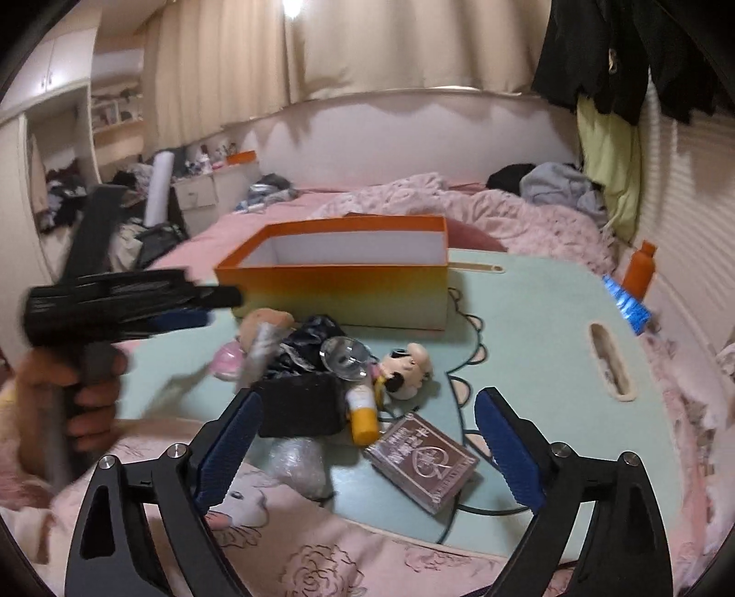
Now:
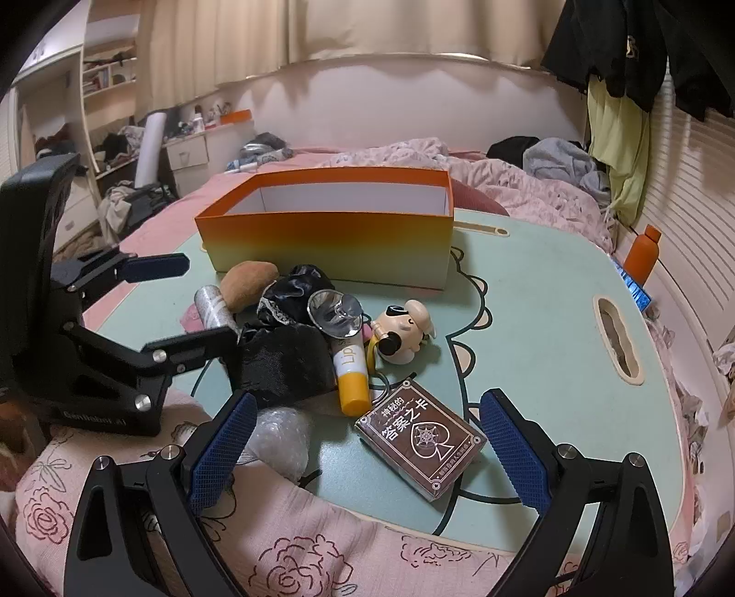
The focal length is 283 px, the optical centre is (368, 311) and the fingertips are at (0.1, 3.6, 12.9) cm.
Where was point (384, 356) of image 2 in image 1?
[390, 393]
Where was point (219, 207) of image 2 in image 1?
[234, 258]
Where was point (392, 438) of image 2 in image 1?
[398, 462]
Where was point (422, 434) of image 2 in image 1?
[424, 457]
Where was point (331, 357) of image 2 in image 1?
[344, 395]
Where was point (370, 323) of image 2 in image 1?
[377, 365]
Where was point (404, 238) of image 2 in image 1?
[405, 284]
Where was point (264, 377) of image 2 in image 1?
[283, 410]
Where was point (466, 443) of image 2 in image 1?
[462, 464]
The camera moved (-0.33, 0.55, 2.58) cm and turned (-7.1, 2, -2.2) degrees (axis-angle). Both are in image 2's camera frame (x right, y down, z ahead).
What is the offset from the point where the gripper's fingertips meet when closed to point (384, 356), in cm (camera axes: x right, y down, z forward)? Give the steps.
Match in image 1: (390, 393)
Lens distortion: small
Corrected for the turn = (390, 393) rotated by (7.1, -2, 2.2) degrees = (377, 357)
Disparity in x = 377 - 384 = -7 px, too small to triangulate
Depth by eye ≈ 17.2 cm
Right of the camera = (x - centre x) × depth / focal length = (384 - 368) × 17.2 / 283 = 1.0 cm
Down from the camera = (y - centre y) × depth / focal length = (356 - 311) × 17.2 / 283 = 2.7 cm
From the fingertips = (right, down, depth) - fingertips = (1.0, 2.7, 17.2) - (0.1, 3.6, 12.9) = (0.9, -0.9, 4.3) cm
Between the fingers? no
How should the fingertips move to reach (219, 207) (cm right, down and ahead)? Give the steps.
Match in image 1: (234, 258)
Lens distortion: too large to triangulate
Depth by eye ≈ 26.8 cm
Right of the camera ≈ -16.6 cm
Down from the camera ≈ -11.5 cm
From the fingertips = (right, down, depth) - fingertips = (-16.6, -11.5, 26.8) - (0.1, 3.6, 12.9) = (-16.7, -15.1, 13.9) cm
Between the fingers? no
